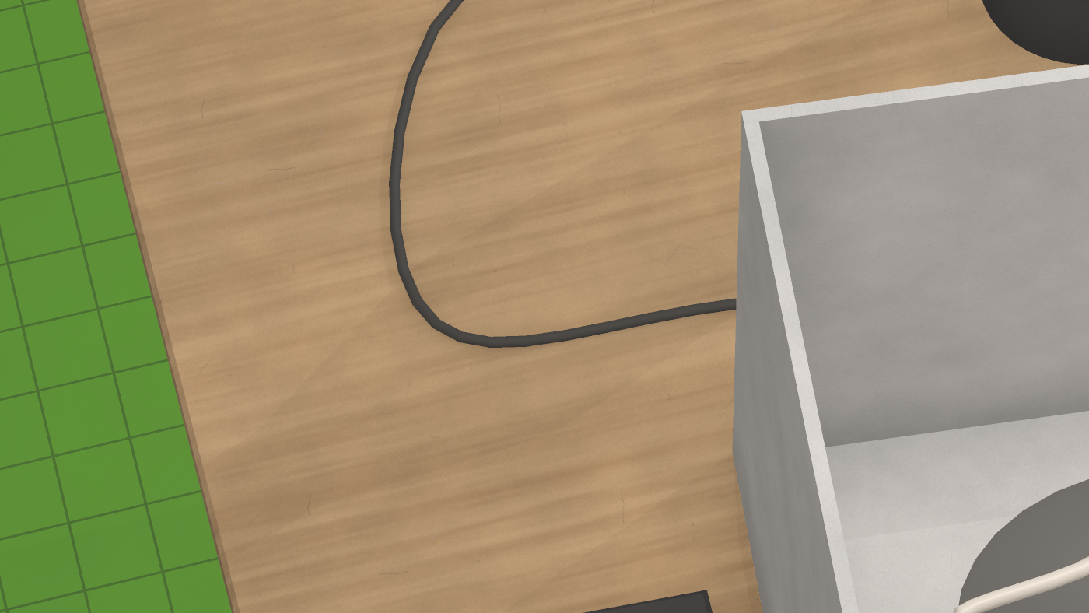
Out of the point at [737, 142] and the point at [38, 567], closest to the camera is the point at [737, 142].
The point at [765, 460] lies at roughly 144 cm from the camera.
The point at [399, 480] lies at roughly 155 cm from the camera.
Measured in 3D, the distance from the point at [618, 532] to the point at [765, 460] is 11 cm.
